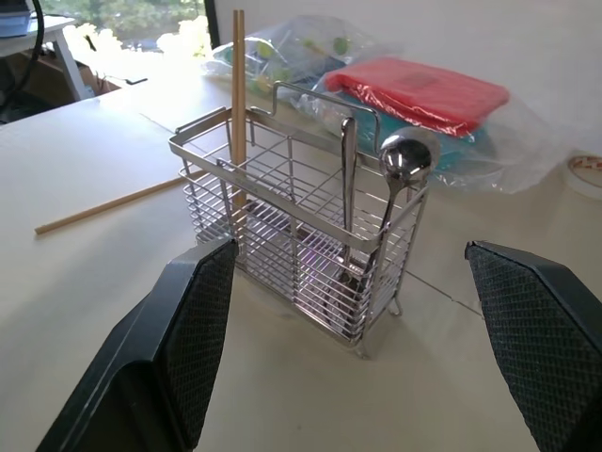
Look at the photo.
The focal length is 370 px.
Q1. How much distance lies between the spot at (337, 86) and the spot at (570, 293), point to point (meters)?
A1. 0.537

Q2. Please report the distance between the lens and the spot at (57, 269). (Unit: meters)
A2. 0.396

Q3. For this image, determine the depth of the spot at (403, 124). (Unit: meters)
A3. 0.498

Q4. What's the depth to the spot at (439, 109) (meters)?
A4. 0.487

